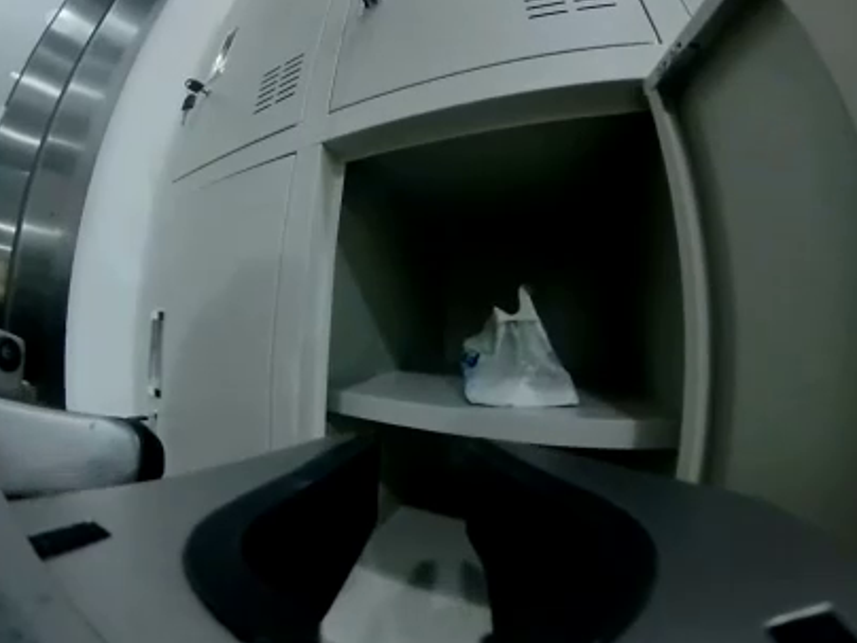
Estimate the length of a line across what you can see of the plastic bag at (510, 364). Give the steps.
True span ≈ 7.7 cm
Edge pixels: (463, 388), (550, 345)
Span in pixels = √((550 − 463)² + (388 − 345)²) = 97 px
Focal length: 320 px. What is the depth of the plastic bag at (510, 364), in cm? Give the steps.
Depth = focal length × true span / span in pixels = 320 × 7.7 / 97 = 25.4 cm
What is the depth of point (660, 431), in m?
0.170
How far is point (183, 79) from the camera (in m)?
0.416
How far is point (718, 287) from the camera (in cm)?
12.6
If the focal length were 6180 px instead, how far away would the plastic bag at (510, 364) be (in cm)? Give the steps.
Depth = focal length × true span / span in pixels = 6180 × 7.7 / 97 = 490.6 cm
